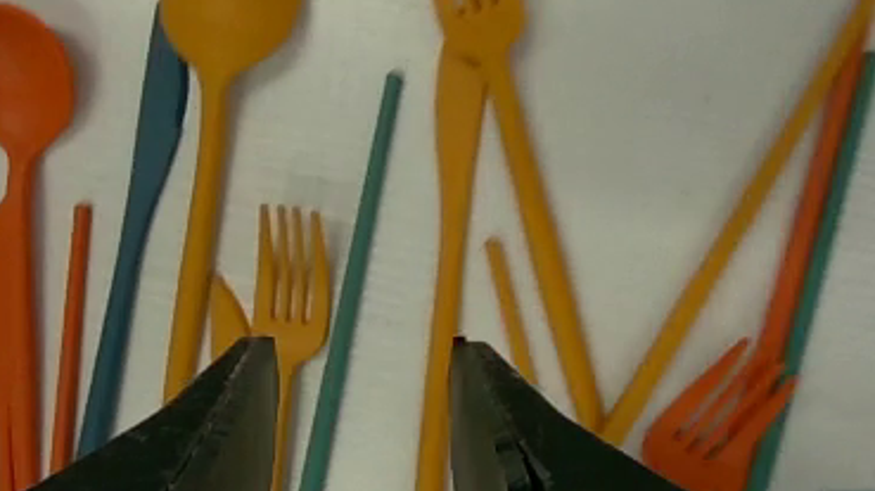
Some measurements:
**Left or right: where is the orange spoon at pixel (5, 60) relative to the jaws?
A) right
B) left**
B

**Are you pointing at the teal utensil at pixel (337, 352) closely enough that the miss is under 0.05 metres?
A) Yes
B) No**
B

